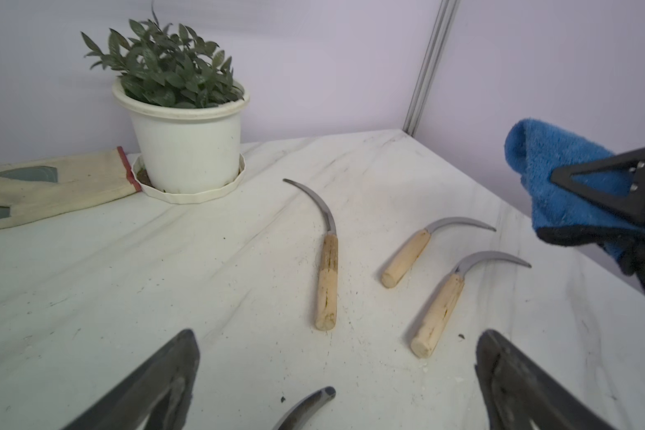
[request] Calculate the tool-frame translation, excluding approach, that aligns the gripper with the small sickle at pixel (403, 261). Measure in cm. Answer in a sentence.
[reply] To center the small sickle at pixel (403, 261) on the tool axis, the gripper moves 8.2 centimetres right and 16.6 centimetres down.
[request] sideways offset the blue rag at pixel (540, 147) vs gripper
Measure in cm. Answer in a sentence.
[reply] The left/right displacement of the blue rag at pixel (540, 147) relative to the tool tip is 21.5 centimetres right.
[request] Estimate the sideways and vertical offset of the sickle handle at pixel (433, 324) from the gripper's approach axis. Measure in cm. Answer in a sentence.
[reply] Aligning the claw with the sickle handle at pixel (433, 324) in the end effector's frame takes 10.0 centimetres right and 17.8 centimetres down.
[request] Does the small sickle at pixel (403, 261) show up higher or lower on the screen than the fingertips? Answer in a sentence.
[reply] In the shot, the small sickle at pixel (403, 261) appears higher than the fingertips.
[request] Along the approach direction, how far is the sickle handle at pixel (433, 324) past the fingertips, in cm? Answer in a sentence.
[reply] The forward offset of the sickle handle at pixel (433, 324) from the gripper's fingertips along the gripper's axis is 14.9 centimetres.
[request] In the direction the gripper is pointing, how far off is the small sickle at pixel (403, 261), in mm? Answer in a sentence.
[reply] For the fingertips to be even with the small sickle at pixel (403, 261), the arm must advance 233 millimetres.
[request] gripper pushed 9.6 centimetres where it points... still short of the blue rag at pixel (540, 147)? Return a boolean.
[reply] true
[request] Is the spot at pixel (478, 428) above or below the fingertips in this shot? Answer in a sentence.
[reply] In the shot, the spot at pixel (478, 428) is below the fingertips.
